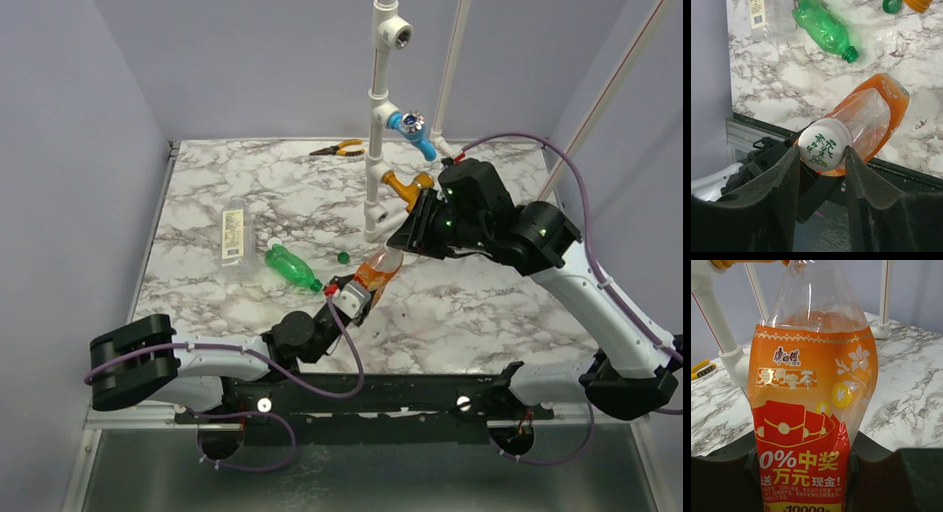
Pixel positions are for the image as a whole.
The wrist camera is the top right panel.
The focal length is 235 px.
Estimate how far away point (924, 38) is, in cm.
38.9
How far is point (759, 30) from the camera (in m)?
0.494
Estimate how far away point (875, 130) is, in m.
0.190
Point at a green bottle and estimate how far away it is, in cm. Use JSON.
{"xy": [823, 28], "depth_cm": 43.5}
